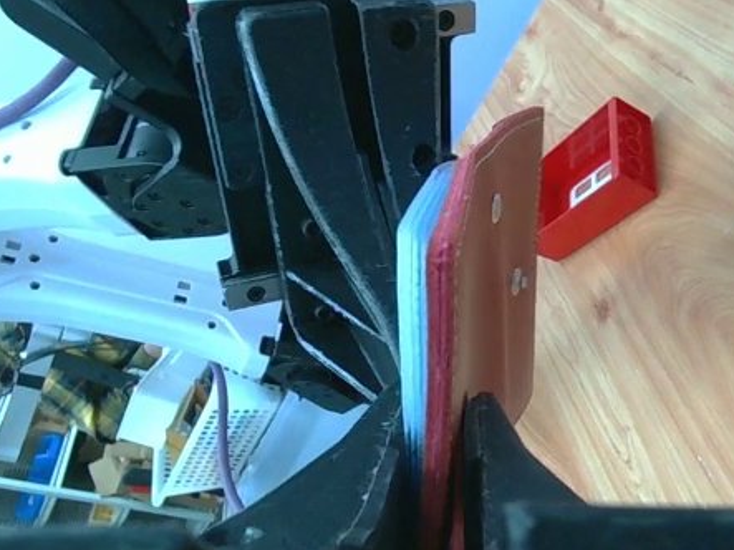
what's the gap in depth from pixel 375,477 to pixel 12,385
1. 0.378 meters
2. 0.553 meters
3. 0.258 meters
4. 0.809 meters
4. 0.809 meters
distance from camera to pixel 156,318?
1. 4.532 meters
2. 1.041 meters
3. 0.499 meters
4. 2.172 meters
3. 0.499 meters
What distance is pixel 665,206 from the camera at?
1. 0.405 meters
2. 0.229 meters
1. 0.405 meters
I want the one farther from the camera, pixel 52,494 or pixel 428,15.
1. pixel 428,15
2. pixel 52,494
2. pixel 52,494
What's the range from the camera to pixel 229,65?
1. 0.193 meters
2. 0.514 meters
3. 0.315 meters
4. 0.838 meters
1. 0.193 meters
